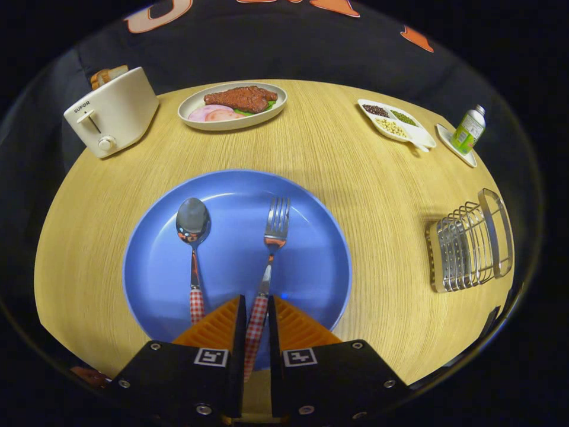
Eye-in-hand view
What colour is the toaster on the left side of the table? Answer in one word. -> White
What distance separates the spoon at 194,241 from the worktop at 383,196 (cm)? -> 22.1 centimeters
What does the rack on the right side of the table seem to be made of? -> Metal wire
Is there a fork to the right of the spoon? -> Yes, there is.
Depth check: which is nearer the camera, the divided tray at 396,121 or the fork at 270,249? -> The fork
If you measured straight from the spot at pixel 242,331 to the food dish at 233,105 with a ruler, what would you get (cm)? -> 36.1 centimeters
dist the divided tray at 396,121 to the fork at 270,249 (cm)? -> 37.1 centimeters
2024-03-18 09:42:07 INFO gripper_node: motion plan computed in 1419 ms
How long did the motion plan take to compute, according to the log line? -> 1419 ms
